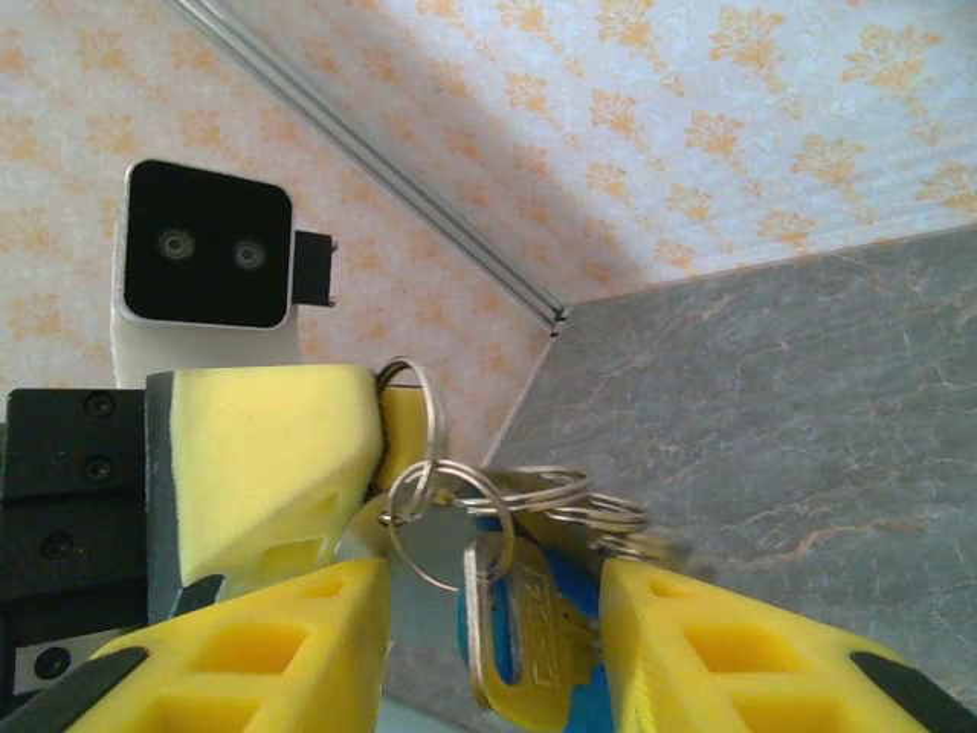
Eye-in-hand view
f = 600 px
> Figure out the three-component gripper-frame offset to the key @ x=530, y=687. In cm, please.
0.5 cm to the right, 0.9 cm down and 1.1 cm back.
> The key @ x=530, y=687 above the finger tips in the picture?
No.
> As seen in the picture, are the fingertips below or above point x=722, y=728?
Above.
